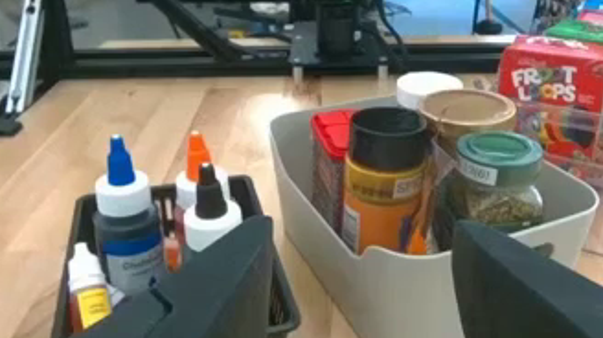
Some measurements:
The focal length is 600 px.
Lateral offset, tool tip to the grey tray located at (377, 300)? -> 19 millimeters right
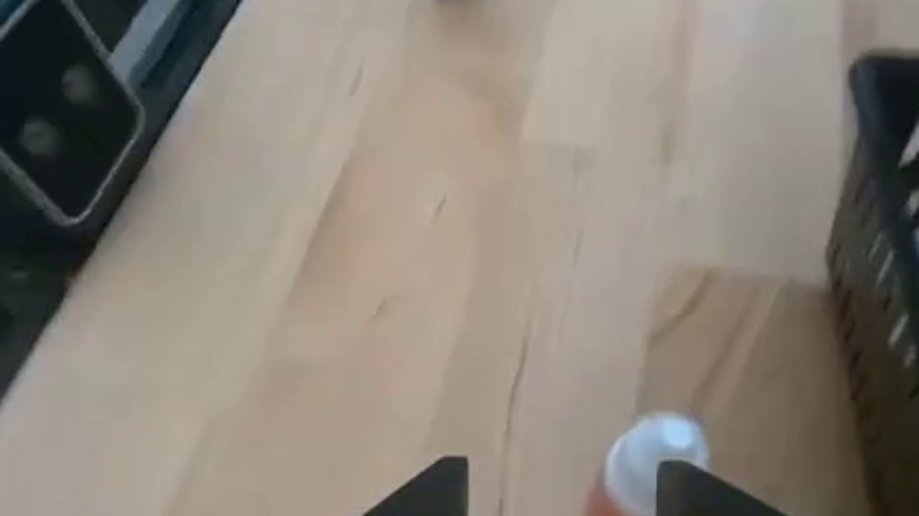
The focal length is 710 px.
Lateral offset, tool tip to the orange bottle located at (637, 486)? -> 11 millimeters right
